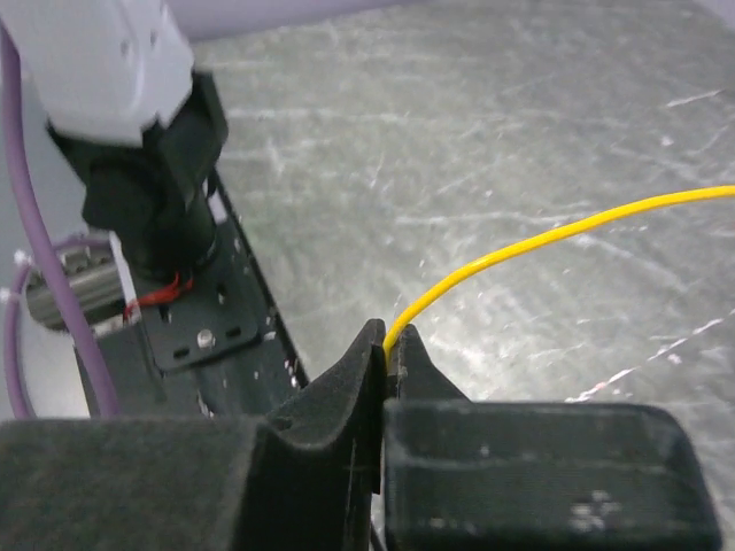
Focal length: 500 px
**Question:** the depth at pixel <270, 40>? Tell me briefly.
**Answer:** Somewhere near 0.549 m.

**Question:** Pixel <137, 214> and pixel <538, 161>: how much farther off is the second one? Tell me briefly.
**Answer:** Something like 0.177 m.

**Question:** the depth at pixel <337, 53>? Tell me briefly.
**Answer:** Close to 0.543 m.

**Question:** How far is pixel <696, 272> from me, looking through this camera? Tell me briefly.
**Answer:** 0.399 m, roughly.

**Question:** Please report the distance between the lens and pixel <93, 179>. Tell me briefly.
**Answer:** Looks like 0.268 m.

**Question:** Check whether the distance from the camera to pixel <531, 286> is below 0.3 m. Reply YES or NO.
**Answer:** NO

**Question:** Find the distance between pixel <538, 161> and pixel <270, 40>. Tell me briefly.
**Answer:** Approximately 0.316 m.

